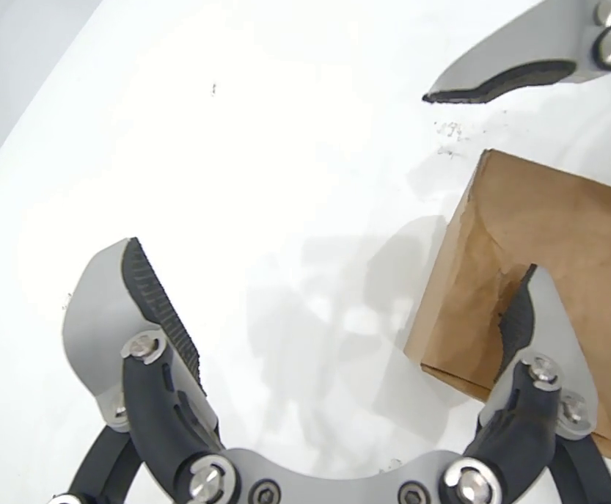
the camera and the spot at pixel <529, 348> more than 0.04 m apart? yes
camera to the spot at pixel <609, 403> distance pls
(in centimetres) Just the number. 9.5
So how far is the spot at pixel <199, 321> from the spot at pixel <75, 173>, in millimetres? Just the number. 147
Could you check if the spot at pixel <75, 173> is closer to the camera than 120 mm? no
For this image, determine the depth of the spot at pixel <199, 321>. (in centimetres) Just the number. 21.4
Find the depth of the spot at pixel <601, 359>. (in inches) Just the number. 3.9
